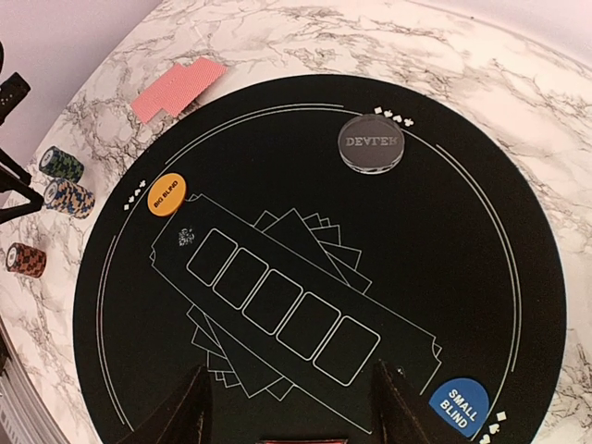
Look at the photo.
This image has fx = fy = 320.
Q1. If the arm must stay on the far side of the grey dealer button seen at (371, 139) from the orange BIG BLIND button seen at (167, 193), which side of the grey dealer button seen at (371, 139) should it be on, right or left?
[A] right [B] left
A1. A

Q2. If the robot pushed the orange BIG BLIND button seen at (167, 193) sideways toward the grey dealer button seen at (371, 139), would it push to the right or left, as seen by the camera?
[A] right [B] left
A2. A

